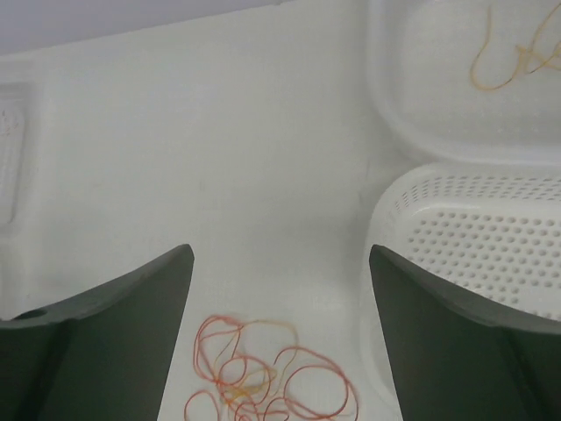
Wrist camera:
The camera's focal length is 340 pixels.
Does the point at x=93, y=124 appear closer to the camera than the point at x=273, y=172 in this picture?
No
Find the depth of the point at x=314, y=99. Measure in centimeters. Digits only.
47
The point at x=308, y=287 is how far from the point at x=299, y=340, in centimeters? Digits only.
7
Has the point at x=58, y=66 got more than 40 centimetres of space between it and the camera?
Yes
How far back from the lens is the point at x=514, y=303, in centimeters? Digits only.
37
